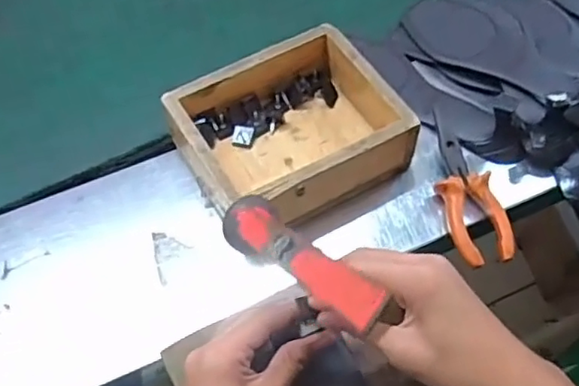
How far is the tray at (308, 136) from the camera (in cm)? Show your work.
Endpoints: (192, 175), (389, 86)
Actual span ≈ 19.6 cm
Span in the image = sqrt((389 - 192)^2 + (175 - 86)^2) = 216 px
Focal length ≈ 600 px
Depth = focal length * actual span / span in the image = 600 * 19.6 / 216 = 54.4 cm
